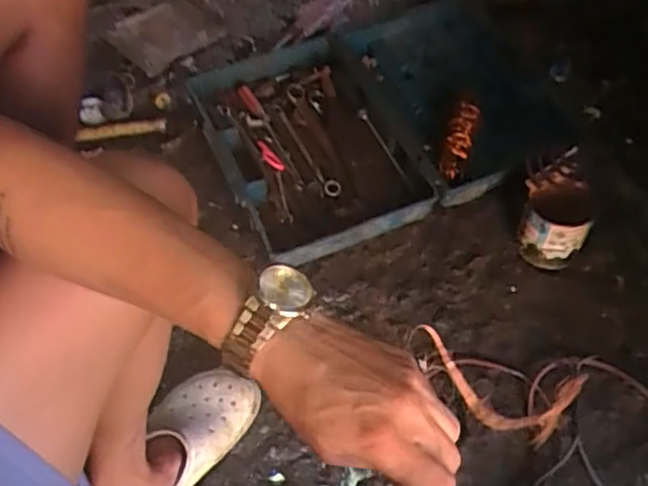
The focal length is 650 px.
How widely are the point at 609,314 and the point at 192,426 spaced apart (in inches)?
24.06

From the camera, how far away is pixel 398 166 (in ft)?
3.466

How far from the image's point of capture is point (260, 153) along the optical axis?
3.710 feet

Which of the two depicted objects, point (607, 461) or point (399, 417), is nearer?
point (399, 417)

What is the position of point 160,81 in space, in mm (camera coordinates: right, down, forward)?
(-321, -318, 1274)

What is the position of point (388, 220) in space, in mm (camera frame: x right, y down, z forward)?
(100, -35, 1011)

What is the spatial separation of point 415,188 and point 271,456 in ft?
1.464

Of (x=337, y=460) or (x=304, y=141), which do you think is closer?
(x=337, y=460)

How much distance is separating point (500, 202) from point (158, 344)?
0.642 meters

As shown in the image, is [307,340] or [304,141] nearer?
[307,340]

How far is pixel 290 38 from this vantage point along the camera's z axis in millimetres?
1351

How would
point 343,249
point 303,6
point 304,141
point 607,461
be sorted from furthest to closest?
point 303,6 → point 304,141 → point 343,249 → point 607,461

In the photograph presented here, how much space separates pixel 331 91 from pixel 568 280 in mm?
548

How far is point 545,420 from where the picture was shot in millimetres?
484

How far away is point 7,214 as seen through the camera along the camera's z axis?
0.410 meters

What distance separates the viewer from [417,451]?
0.367 meters

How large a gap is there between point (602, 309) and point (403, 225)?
0.322m

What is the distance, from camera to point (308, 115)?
1.180 m

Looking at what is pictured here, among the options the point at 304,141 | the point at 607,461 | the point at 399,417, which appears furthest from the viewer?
the point at 304,141

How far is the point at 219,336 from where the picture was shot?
0.403 metres

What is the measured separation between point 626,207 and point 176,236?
82.9 centimetres

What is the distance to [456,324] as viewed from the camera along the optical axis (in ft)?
3.208

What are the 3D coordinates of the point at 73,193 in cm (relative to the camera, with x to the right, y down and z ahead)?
(-15.6, -3.1, 40.6)
